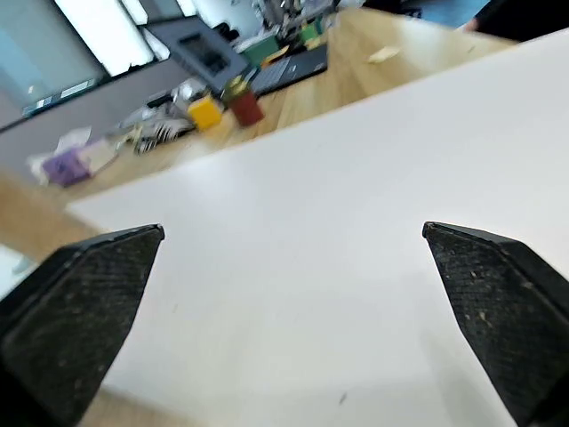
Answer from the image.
Which has the larger depth value, the point at column 471, row 272 or the point at column 252, row 103? -> point at column 252, row 103
Let me check the distance from the point at column 28, row 310 to the point at column 383, row 407. I need it in millimeters. Number only. -> 103
The point at column 100, row 294 is how far from the camera in millimeters? Number only. -> 67
which is nearer, the point at column 369, row 413 or the point at column 263, row 128 -> point at column 369, row 413
At what distance from the camera does the point at column 28, row 310 appear in millimeters? Number only. -> 49
Report the depth value at the point at column 383, row 407. I need it in millimeters. Number only. -> 93
Determine the distance from the point at column 471, row 272 to the point at column 252, row 103. I need it in millimeters. Number only. -> 458
